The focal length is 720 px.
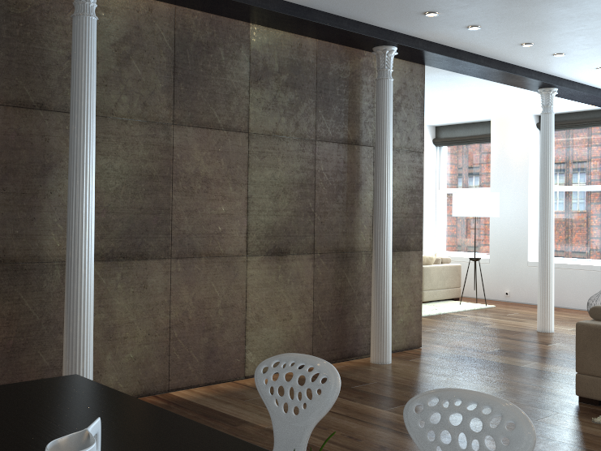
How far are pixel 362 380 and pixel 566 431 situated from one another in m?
1.78

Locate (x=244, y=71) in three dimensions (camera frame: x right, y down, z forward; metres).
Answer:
(-0.45, -1.25, 5.81)

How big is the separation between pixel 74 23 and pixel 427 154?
9.11m

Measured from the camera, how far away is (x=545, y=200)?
8554mm

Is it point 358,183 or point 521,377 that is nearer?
point 521,377

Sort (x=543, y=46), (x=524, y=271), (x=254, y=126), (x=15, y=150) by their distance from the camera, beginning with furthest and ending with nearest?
(x=524, y=271) → (x=543, y=46) → (x=254, y=126) → (x=15, y=150)

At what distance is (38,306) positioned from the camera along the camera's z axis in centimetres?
471

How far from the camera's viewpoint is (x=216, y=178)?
564 centimetres

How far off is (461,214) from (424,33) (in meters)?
4.79

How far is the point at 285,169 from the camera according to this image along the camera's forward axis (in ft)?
20.1

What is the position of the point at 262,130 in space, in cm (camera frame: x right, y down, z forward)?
(-32, -79, 595)

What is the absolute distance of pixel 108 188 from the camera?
5.02 metres

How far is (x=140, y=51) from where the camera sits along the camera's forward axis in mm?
5169

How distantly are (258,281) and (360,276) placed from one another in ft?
4.04

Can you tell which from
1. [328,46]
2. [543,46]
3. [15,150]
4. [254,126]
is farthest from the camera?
[543,46]

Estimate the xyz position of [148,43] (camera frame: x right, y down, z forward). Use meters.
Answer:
(-1.11, -1.33, 5.21)

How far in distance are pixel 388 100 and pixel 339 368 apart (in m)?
2.45

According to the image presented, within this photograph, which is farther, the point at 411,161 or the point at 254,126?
the point at 411,161

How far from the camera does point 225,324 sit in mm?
5732

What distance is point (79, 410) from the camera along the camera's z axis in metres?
2.20

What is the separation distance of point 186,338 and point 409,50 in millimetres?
3356

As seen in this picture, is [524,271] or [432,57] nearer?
[432,57]

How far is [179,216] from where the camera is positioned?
5423 millimetres
